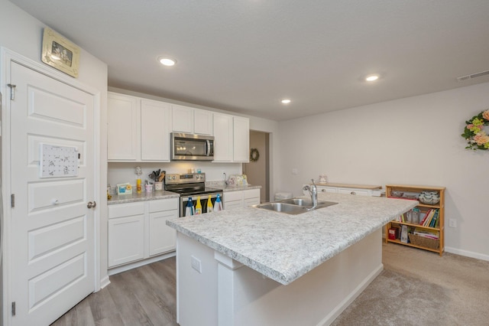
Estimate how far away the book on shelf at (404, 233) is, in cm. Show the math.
Endpoints: (404, 224), (404, 243)
Real size ≈ 28.6 cm
Size in the image = 243 − 224 = 19 px
Focal length ≈ 220 px
Depth = focal length × real size ÷ size in the image = 220 × 28.6 ÷ 19 = 331.2 cm
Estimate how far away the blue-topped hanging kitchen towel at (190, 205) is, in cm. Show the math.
Endpoints: (190, 197), (189, 216)
Real size ≈ 26.7 cm
Size in the image = √((190 − 189)² + (216 − 197)²) = 19 px
Depth = focal length × real size ÷ size in the image = 220 × 26.7 ÷ 19 = 309.2 cm
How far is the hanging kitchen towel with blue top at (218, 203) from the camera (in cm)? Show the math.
Endpoints: (218, 193), (218, 211)
Real size ≈ 27.1 cm
Size in the image = 211 − 193 = 18 px
Depth = focal length × real size ÷ size in the image = 220 × 27.1 ÷ 18 = 331.2 cm
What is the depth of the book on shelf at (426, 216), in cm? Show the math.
Endpoints: (431, 209), (423, 226)
Real size ≈ 27.7 cm
Size in the image = √((431 − 423)² + (226 − 209)²) = 19 px
Depth = focal length × real size ÷ size in the image = 220 × 27.7 ÷ 19 = 320.7 cm
